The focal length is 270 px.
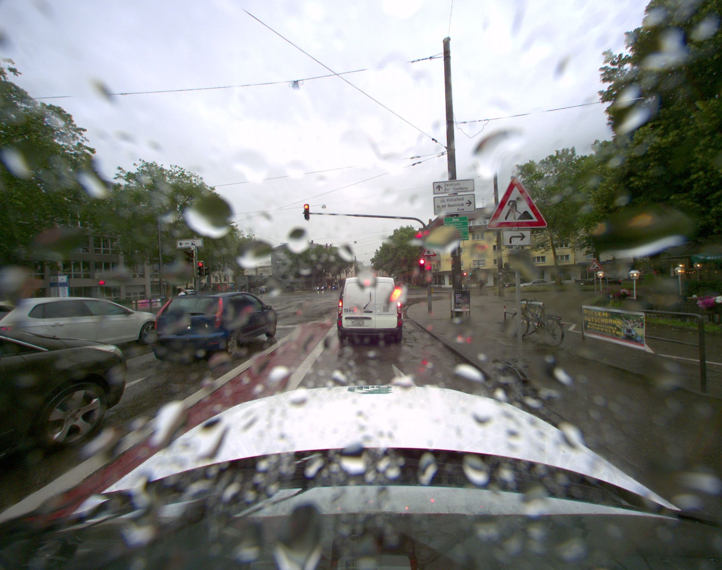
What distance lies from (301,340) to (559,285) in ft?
116

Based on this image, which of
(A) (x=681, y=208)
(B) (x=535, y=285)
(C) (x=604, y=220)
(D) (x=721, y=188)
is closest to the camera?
(D) (x=721, y=188)

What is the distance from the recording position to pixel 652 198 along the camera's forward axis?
552 inches

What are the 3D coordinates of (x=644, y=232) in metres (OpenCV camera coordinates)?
(15.50, -2.78, 15.04)

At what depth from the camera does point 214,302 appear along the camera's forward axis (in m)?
5.68

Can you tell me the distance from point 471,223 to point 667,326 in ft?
27.6

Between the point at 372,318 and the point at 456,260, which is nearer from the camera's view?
the point at 372,318

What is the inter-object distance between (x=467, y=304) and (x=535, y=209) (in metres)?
8.15

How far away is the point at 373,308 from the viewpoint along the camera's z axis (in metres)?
6.94

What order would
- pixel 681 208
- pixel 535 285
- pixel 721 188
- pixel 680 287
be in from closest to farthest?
1. pixel 721 188
2. pixel 681 208
3. pixel 680 287
4. pixel 535 285

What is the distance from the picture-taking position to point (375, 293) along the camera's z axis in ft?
22.9

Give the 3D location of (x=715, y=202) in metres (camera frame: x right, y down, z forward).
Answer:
(14.91, -3.41, 11.53)

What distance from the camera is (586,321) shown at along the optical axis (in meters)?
5.46

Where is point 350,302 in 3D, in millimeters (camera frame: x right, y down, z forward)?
(-405, 475, 6967)

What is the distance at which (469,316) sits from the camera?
11.6m

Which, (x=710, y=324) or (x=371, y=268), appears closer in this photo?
(x=371, y=268)

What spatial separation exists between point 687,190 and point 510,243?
635 inches

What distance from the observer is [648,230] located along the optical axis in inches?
582

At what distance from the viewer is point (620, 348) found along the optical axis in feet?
22.3

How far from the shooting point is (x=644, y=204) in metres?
15.0

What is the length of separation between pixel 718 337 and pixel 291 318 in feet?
51.2

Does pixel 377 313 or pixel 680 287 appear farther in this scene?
pixel 680 287

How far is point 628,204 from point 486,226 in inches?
681
